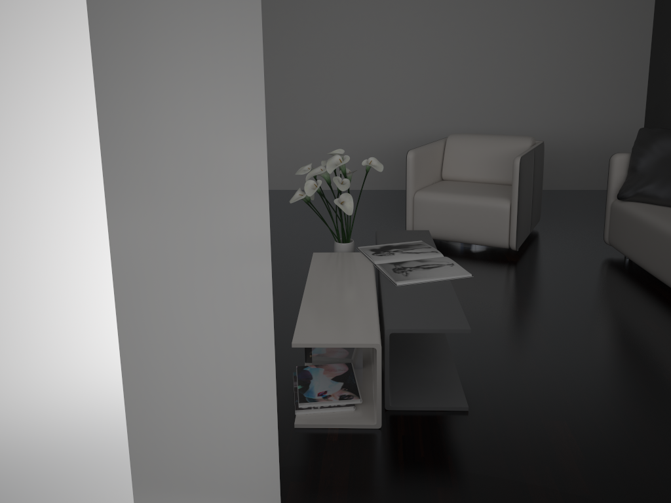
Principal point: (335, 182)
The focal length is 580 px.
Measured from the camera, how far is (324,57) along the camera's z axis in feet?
18.5

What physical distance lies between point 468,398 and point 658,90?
24.9 ft

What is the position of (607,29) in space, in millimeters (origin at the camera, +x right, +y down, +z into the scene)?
(2551, -1429, 5405)

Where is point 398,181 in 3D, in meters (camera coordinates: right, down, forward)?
(0.64, -0.01, 5.83)

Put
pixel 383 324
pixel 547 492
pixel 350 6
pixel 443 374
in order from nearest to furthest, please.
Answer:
pixel 547 492 → pixel 383 324 → pixel 443 374 → pixel 350 6

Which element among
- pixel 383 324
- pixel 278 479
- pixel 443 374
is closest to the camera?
pixel 278 479

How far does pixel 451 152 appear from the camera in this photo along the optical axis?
14.4ft

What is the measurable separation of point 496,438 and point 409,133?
160 inches

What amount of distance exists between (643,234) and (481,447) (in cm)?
195

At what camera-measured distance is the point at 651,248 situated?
315cm

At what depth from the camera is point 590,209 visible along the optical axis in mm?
4911

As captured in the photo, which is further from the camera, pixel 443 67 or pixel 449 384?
pixel 443 67

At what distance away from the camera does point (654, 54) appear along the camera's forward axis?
831cm

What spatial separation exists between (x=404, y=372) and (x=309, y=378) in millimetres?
388

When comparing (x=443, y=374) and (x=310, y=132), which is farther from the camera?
(x=310, y=132)

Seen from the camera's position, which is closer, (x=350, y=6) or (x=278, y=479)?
(x=278, y=479)

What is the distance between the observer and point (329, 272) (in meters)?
2.58

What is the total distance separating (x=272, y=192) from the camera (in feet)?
19.0

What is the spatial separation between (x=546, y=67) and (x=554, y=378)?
392 cm

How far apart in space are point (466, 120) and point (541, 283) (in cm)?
268

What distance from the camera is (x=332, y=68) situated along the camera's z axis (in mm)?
5668

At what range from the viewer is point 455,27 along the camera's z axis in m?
5.50

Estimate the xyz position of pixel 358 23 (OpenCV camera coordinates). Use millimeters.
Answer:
(224, -1535, 5565)
